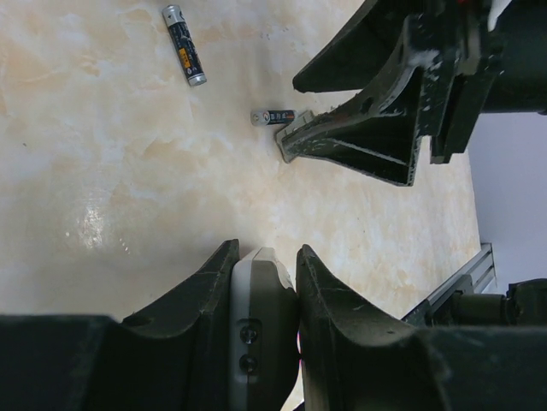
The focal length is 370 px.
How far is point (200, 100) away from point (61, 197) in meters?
0.098

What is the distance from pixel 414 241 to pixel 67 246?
39.3 cm

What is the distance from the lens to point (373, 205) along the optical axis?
0.375 meters

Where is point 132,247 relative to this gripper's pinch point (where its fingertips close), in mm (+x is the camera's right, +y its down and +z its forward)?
(-64, 1, 26)

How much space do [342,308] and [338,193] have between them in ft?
0.812

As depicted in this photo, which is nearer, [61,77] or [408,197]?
[61,77]

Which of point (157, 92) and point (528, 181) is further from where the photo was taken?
point (528, 181)

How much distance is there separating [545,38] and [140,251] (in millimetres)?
199

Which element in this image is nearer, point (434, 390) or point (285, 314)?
point (434, 390)

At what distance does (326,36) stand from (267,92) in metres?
0.118

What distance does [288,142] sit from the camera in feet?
0.754

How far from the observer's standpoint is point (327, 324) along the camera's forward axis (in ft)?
0.242

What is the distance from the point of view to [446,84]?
0.140m

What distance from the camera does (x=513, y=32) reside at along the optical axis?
153 millimetres

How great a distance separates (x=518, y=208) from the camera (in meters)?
0.724

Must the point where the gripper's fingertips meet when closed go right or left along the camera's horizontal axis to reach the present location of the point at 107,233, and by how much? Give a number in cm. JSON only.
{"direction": "left", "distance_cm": 7.3}

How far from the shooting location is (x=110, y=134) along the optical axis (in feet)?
0.565

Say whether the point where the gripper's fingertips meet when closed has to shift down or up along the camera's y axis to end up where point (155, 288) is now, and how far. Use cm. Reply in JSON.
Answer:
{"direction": "down", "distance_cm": 2.2}

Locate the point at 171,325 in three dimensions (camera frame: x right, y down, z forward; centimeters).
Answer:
(-2.0, 2.3, 7.0)

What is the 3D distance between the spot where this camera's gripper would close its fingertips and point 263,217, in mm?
100

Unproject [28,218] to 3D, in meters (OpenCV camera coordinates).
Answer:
(-0.097, 0.005, 0.143)

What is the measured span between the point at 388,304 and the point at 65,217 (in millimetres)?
321

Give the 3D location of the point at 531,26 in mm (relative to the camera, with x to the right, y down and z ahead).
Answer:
(105, -73, 151)

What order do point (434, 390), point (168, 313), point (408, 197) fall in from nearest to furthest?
1. point (434, 390)
2. point (168, 313)
3. point (408, 197)

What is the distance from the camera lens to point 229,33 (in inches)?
9.46

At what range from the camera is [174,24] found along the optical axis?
0.199 m

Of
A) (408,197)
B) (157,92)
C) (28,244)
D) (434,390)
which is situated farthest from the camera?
(408,197)
